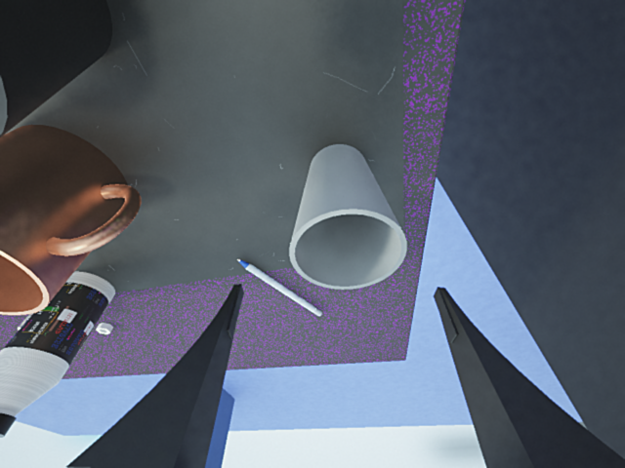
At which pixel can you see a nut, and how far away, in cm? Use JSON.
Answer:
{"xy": [104, 328], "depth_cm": 39.6}

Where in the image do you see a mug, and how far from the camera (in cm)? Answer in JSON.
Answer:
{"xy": [53, 209], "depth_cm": 17.3}

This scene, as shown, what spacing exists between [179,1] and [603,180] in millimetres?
453

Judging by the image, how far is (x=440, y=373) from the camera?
2457mm

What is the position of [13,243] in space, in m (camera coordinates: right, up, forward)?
(-0.163, -0.005, 0.150)

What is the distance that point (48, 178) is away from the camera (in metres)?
0.177

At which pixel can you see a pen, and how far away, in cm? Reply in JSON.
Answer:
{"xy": [280, 287], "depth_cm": 32.7}

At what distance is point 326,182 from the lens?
16.4 centimetres

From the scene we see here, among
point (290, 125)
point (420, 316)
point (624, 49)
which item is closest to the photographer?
point (290, 125)

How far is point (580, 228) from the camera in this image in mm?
361

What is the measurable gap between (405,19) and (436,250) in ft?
4.438

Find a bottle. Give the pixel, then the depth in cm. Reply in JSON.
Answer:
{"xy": [49, 343], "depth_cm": 26.6}

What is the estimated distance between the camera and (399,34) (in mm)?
163

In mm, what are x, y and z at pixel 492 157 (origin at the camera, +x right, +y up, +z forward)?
(357, 152, 545)

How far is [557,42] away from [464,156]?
31.1 centimetres

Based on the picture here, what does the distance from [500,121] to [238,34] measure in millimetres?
526

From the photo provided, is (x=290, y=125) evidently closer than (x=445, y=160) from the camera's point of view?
Yes

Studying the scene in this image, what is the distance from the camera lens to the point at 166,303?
1.195 ft

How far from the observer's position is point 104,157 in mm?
217

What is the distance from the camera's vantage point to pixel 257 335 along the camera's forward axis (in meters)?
0.423

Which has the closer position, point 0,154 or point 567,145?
point 0,154

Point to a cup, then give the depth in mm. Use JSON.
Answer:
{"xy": [345, 237], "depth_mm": 205}
